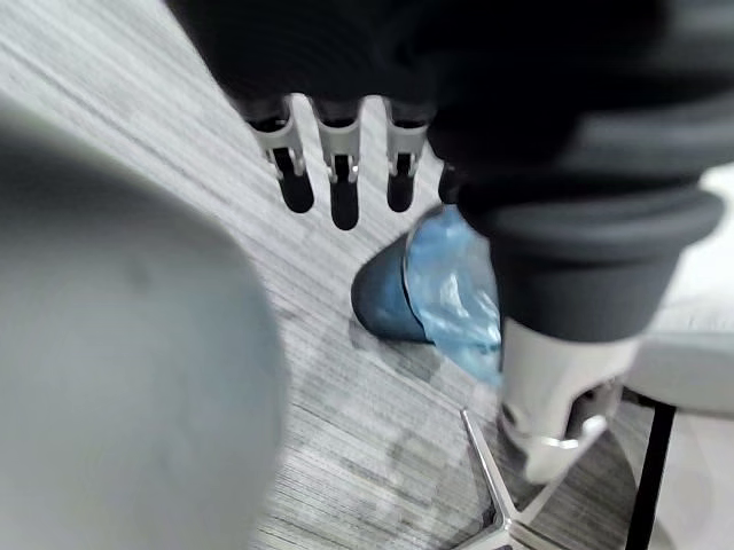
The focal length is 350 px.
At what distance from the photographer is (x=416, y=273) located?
0.416 metres

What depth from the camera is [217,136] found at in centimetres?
58.3

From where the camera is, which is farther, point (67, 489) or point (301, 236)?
point (301, 236)

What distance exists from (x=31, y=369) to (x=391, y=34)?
0.189 metres

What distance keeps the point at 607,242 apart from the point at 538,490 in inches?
34.92

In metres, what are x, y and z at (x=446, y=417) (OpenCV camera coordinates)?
(0.145, 0.276, 0.713)

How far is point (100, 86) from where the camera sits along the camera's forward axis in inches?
20.25

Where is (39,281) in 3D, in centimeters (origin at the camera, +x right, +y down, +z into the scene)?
(-15.2, -0.1, 15.5)

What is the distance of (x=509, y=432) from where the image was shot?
78mm

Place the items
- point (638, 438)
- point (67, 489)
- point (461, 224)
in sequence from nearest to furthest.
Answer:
point (67, 489) < point (461, 224) < point (638, 438)

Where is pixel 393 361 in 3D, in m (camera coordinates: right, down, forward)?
(0.034, 0.152, 0.677)

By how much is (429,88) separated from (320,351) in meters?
0.589

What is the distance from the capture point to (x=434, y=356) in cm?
72.0

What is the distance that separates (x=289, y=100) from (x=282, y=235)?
1.723 feet

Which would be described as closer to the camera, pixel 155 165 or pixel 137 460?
pixel 137 460

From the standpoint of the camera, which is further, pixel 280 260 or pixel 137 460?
pixel 280 260

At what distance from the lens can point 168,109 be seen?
0.554 meters

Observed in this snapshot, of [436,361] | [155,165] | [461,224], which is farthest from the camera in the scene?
[436,361]

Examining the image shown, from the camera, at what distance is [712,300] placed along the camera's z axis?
482 millimetres

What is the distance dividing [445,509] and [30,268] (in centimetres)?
75.3

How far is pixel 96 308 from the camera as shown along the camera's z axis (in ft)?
0.560

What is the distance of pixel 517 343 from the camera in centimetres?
6.5

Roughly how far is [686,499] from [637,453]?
0.495 feet
